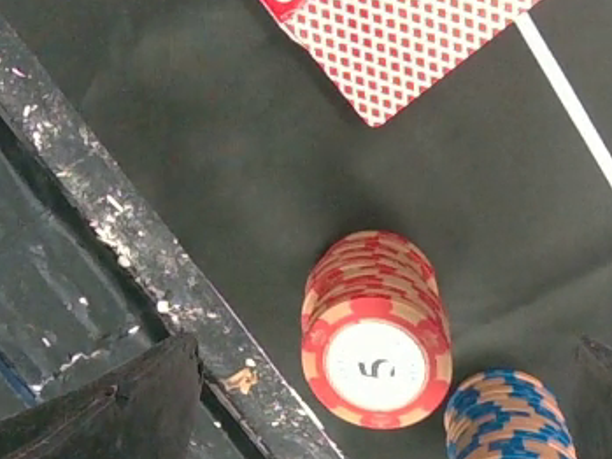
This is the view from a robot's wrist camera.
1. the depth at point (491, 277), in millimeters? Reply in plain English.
The camera is separated from point (491, 277) by 215 millimeters.
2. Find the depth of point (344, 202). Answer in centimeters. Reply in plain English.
In camera coordinates, point (344, 202) has a depth of 21.9 centimeters.
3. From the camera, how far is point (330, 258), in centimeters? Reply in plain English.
The distance from the camera to point (330, 258) is 21.2 centimeters.
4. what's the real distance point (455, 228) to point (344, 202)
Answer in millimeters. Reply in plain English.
Measured point to point, point (455, 228) and point (344, 202) are 36 millimeters apart.
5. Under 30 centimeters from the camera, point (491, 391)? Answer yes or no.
Yes
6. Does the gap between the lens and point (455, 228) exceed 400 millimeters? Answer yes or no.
No
